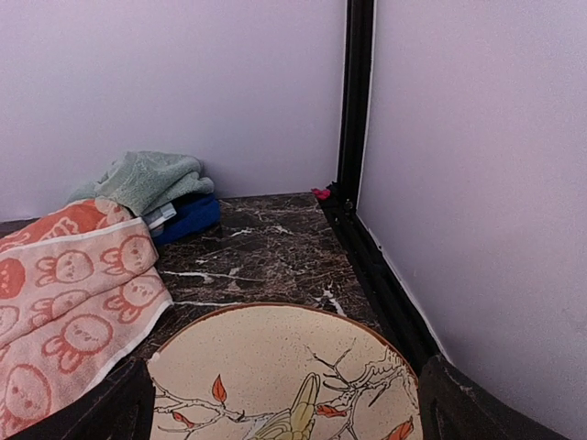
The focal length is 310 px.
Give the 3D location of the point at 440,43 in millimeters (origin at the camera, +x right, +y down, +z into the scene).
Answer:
(153, -175, 250)

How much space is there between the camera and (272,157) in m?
0.480

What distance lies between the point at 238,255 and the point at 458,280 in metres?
0.234

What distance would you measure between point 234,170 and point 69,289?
11.88 inches

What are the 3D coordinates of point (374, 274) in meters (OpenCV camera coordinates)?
(0.103, 0.062, 0.348)

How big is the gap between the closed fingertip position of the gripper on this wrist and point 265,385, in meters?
0.128

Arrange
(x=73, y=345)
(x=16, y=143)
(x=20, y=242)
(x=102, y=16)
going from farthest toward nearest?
(x=16, y=143) > (x=102, y=16) > (x=20, y=242) > (x=73, y=345)

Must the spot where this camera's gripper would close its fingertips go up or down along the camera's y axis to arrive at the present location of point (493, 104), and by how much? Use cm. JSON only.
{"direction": "up", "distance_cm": 14.6}

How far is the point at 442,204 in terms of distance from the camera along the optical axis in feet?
0.969

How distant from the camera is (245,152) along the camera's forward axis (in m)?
0.467

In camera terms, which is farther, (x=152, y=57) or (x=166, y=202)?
(x=152, y=57)

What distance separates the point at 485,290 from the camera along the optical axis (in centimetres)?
23.4

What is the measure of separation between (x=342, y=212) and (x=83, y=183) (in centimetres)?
41.6

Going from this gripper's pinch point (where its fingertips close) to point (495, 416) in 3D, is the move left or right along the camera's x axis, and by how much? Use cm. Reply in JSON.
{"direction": "right", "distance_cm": 5.0}

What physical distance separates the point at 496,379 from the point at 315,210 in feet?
1.000

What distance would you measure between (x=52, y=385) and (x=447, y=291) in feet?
1.206

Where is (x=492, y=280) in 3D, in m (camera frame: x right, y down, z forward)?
(0.176, 0.050, 0.225)

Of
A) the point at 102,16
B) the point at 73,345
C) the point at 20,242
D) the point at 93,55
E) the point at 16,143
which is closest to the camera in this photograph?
the point at 73,345

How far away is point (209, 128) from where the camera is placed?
43.8 cm

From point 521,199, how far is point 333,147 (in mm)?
335

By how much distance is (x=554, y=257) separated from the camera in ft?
0.522

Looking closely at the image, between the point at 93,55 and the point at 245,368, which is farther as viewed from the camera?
the point at 93,55

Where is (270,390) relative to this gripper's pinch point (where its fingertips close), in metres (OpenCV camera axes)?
(-0.011, 0.067, 0.105)

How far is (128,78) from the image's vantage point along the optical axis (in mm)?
374

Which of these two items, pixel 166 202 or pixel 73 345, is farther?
pixel 166 202

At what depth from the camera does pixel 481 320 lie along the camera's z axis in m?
0.238

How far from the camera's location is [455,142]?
26.2 centimetres
